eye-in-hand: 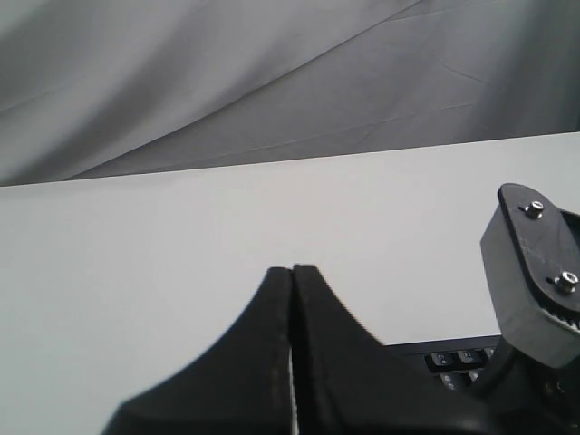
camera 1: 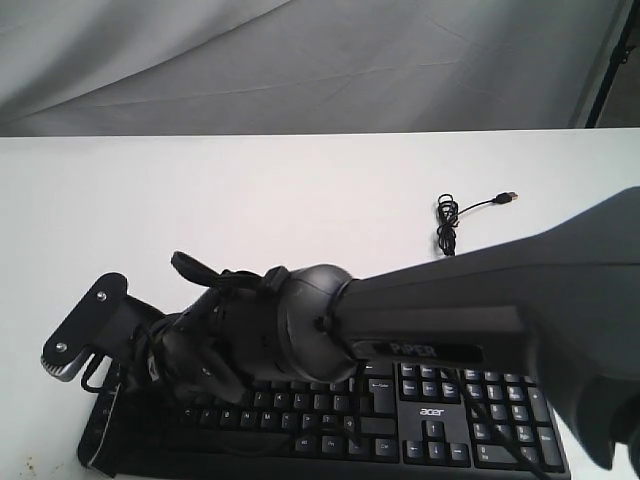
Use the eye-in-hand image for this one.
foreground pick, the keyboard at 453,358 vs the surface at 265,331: surface at 265,331
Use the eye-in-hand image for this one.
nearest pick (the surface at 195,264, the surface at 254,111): surface at 195,264
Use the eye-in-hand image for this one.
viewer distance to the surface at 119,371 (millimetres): 341
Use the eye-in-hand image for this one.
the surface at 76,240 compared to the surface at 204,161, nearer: surface at 76,240
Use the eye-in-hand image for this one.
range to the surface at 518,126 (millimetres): 1113
